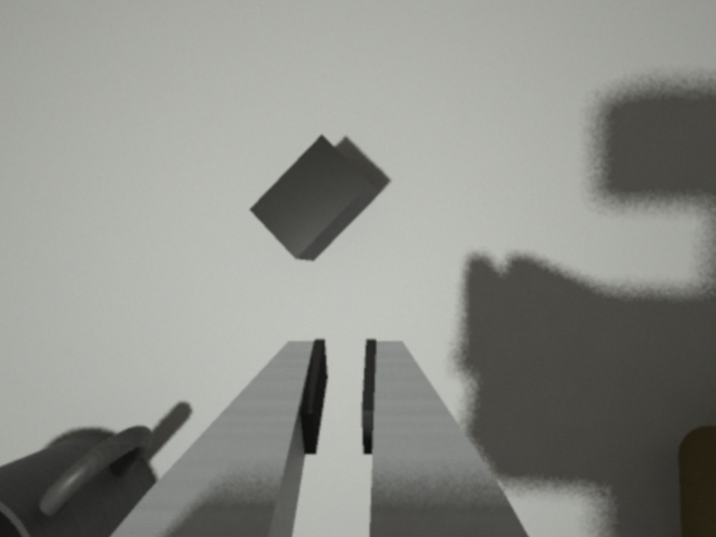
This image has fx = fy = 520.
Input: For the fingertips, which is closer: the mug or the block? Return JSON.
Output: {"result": "block"}
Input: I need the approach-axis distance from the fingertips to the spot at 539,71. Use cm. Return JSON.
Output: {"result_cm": 19}
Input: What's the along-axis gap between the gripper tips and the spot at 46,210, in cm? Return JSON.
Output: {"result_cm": 19}
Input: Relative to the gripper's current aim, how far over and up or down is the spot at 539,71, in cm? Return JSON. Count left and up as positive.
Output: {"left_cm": -9, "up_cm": 3}
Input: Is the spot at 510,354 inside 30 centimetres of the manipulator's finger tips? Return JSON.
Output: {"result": true}
